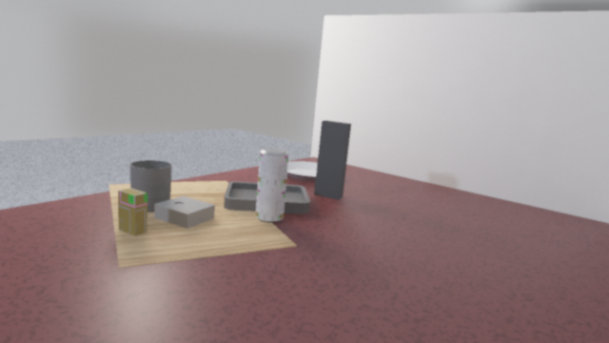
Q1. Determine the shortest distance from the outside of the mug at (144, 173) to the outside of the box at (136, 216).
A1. 6.9 centimetres.

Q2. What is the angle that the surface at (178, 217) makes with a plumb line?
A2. 1°.

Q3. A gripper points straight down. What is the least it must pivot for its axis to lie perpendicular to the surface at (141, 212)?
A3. 90°.

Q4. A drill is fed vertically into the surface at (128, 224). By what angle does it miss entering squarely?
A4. 90°.

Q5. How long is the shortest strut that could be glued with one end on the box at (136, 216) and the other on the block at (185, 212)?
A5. 5.2 centimetres.

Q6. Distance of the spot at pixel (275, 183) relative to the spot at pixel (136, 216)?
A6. 23.9 centimetres.

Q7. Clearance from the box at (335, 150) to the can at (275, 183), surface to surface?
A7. 19.2 centimetres.

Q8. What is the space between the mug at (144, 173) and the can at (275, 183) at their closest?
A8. 16.8 centimetres.

